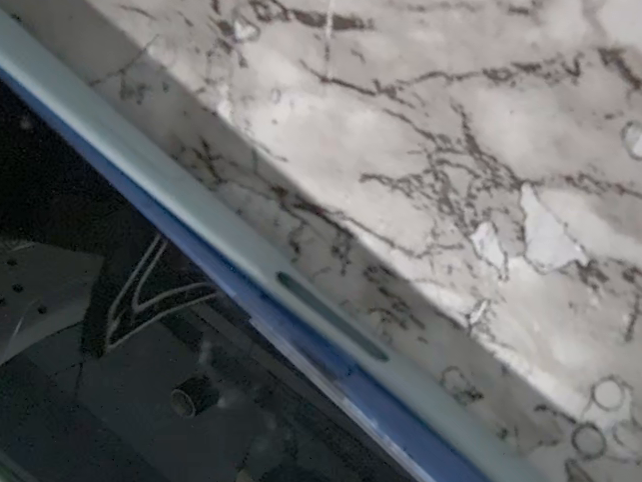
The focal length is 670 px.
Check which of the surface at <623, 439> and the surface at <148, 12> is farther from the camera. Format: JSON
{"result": "surface at <148, 12>"}
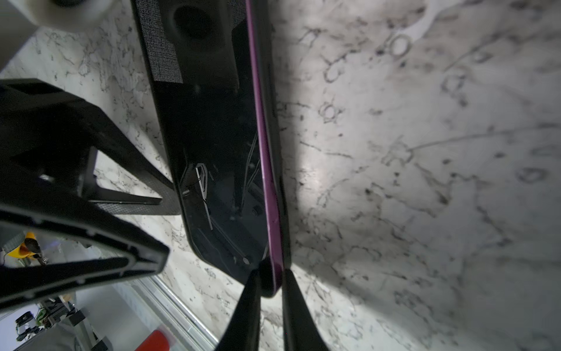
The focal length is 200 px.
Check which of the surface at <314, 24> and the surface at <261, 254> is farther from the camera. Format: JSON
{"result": "surface at <261, 254>"}
